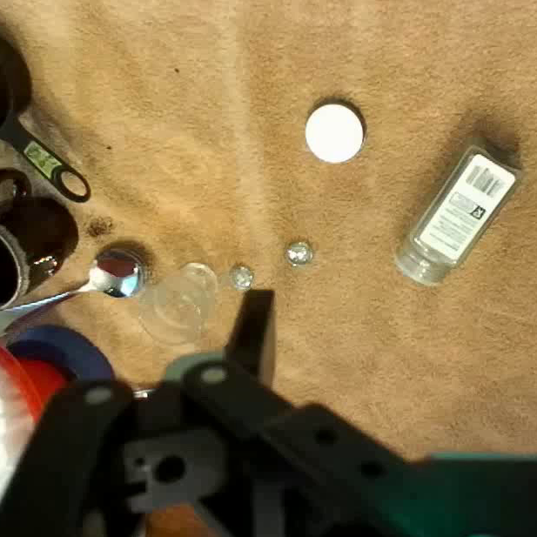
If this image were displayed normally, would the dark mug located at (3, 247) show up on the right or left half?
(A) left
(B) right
A
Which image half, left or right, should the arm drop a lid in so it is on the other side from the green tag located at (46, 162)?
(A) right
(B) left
A
